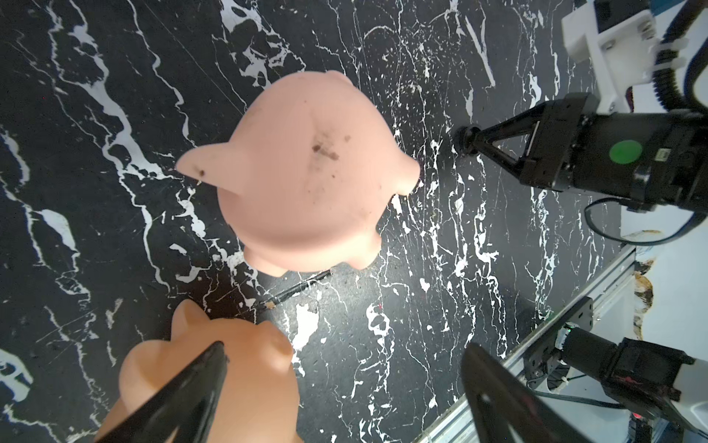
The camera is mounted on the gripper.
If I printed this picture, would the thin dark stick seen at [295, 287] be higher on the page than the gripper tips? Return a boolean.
True.
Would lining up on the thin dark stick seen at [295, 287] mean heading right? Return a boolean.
false
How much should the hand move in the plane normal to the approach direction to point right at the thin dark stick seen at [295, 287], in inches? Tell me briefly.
It's 1.8 inches to the left and 2.6 inches down.
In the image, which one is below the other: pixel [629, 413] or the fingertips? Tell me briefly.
Pixel [629, 413] appears below the fingertips in the image.
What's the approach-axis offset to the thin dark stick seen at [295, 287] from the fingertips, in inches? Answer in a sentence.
Along the tool axis, the thin dark stick seen at [295, 287] sits beyond the tool tip by 4.3 inches.
